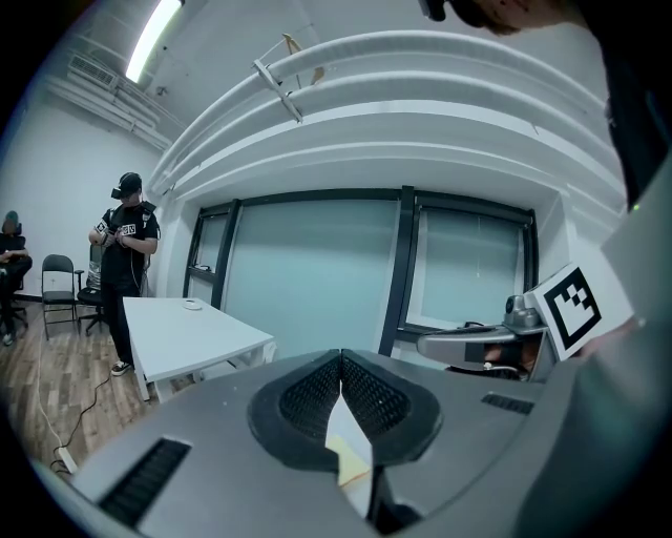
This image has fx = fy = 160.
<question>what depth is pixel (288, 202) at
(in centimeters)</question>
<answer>About 127.1 cm from the camera.</answer>
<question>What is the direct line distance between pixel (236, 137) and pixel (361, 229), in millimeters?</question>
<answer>Around 1127 mm, point to point.</answer>
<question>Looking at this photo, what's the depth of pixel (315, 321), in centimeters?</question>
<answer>107.8 cm from the camera.</answer>
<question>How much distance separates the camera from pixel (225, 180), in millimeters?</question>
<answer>Looks like 1194 mm.</answer>
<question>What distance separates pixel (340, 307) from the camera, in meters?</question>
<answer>Depth: 1.027 m.</answer>
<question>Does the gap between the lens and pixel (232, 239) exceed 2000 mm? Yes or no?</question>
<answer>No.</answer>
